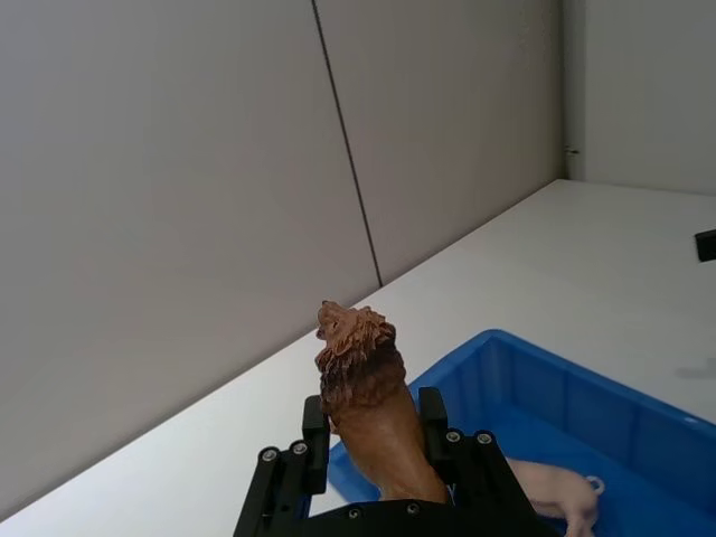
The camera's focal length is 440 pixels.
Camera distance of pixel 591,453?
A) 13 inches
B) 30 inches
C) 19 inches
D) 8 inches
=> A
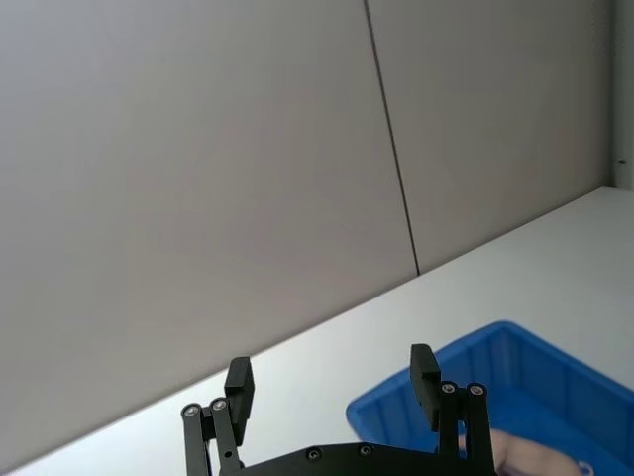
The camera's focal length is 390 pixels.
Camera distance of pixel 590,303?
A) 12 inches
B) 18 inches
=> B
